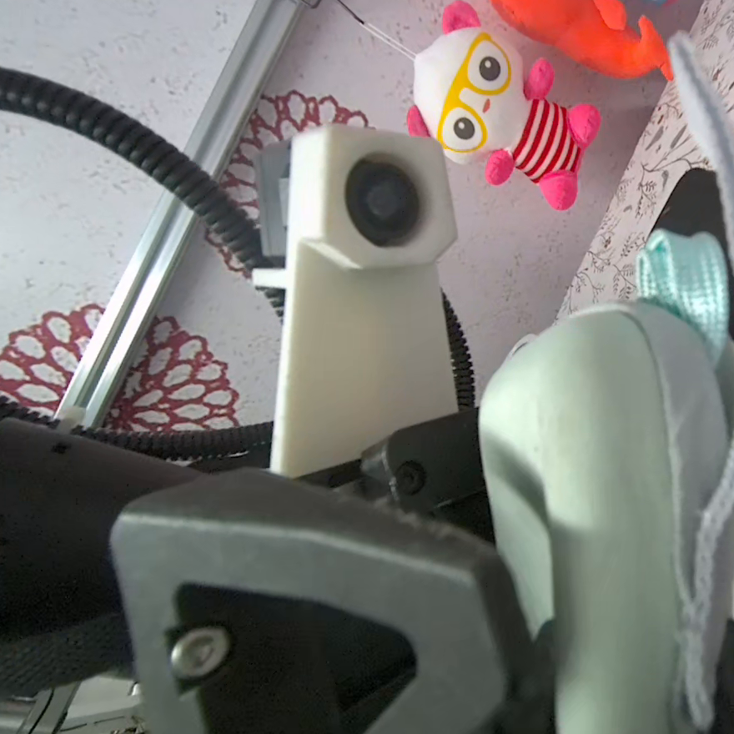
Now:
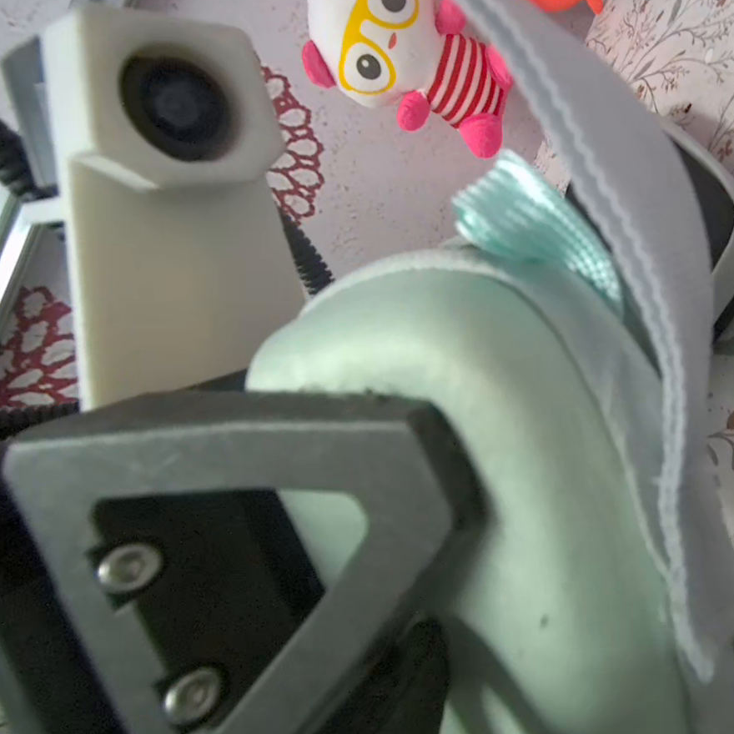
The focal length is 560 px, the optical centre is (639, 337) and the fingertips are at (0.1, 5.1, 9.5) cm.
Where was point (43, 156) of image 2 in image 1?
[274, 235]
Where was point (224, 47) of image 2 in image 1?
[423, 155]
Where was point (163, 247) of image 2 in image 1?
[354, 316]
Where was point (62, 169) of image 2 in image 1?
[292, 250]
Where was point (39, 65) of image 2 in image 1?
[286, 165]
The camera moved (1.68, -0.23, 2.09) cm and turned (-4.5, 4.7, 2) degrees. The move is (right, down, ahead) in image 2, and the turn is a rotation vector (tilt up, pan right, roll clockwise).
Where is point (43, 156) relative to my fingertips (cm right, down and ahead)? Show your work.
Match in image 1: (274, 235)
Lens distortion: small
Without the rotation = (274, 235) rotated by (4.5, -4.7, -2) degrees = (193, 196)
Shift in x = 193 - 43 = 150 px
Pixels from centre = 193 - 639 = -446 px
Depth = (focal length * move right - pixels from centre * move ahead) / shift = (560 * 1.68 - (-446) * 2.09) / 150 = (940.8 - (-932.14)) / 150 = 1872.94 / 150 = 12.5 cm
Right of the camera ≈ -13.4 cm
Down from the camera ≈ -3.8 cm
From the fingertips = (right, down, depth) - fingertips = (-13.4, -3.8, 12.5) - (0.1, 5.1, 9.5) = (-13.5, -8.9, 3.0) cm
If I closed now, would that point be between the fingertips? no
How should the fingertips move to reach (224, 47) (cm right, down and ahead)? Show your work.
Match in image 1: (423, 155)
Lens distortion: small
Without the rotation = (423, 155) rotated by (4.5, -4.7, -2) degrees = (353, 106)
Shift in x = 353 - 224 = 129 px
Pixels from centre = 353 - 639 = -286 px
Depth = (focal length * move right - pixels from centre * move ahead) / shift = (560 * 1.68 - (-286) * 2.09) / 129 = (940.8 - (-597.74)) / 129 = 1538.54 / 129 = 11.9 cm
Right of the camera ≈ -8.8 cm
Down from the camera ≈ -5.8 cm
From the fingertips = (right, down, depth) - fingertips = (-8.8, -5.8, 11.9) - (0.1, 5.1, 9.5) = (-8.9, -10.9, 2.4) cm
If I closed now, would that point be between the fingertips? no
